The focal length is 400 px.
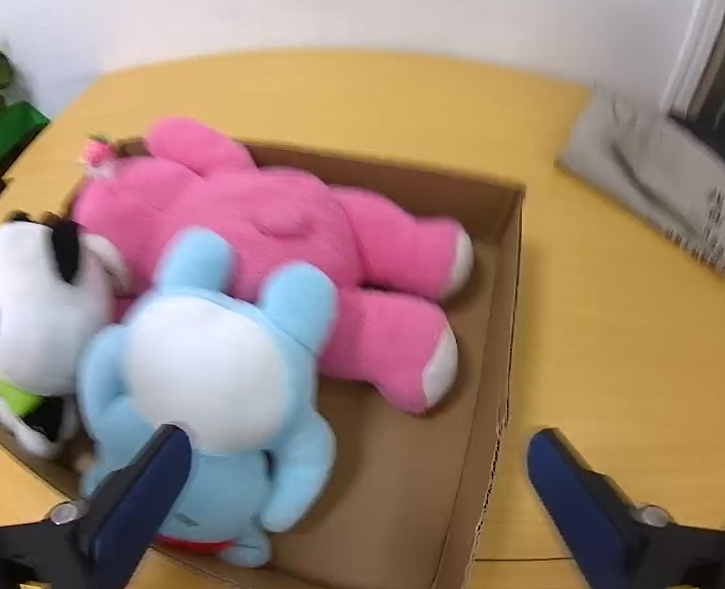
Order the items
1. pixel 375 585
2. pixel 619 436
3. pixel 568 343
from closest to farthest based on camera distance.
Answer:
pixel 375 585 < pixel 619 436 < pixel 568 343

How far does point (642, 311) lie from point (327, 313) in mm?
326

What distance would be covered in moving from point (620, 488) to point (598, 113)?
0.526m

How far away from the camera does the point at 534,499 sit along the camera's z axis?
250 mm

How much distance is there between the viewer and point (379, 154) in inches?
18.49

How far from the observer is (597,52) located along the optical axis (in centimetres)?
60.5

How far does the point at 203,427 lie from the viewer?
187 mm

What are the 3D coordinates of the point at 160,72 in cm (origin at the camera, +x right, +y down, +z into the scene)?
(-42.2, -47.4, 67.8)

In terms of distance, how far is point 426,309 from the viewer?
0.932 feet

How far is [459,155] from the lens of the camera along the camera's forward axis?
471mm

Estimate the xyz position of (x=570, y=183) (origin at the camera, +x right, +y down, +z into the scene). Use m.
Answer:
(0.264, -0.142, 0.448)

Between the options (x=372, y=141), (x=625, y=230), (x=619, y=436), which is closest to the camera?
(x=619, y=436)

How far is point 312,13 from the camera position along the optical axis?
656 mm

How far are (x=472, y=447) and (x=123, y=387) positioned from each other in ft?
0.744

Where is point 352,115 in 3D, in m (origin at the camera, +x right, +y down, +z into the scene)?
(-0.014, -0.250, 0.523)

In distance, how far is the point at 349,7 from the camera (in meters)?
0.638

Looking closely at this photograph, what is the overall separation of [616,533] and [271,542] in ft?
0.788

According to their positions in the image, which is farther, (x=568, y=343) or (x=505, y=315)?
(x=568, y=343)

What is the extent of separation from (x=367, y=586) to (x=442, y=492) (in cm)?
8.4

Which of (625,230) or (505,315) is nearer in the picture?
(505,315)

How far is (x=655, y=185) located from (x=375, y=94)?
0.425m

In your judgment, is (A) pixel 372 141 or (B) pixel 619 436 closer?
(B) pixel 619 436

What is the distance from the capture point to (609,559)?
0.059 meters
